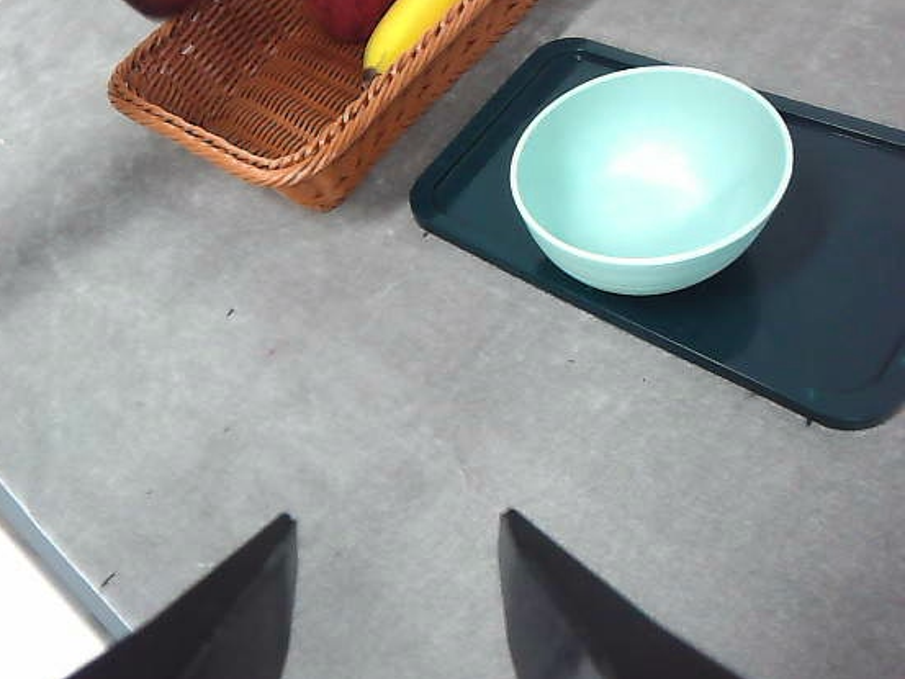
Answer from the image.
Can you tell me the distance from the gripper's fingers to the dark tray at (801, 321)? Roughly is fine. 28 cm
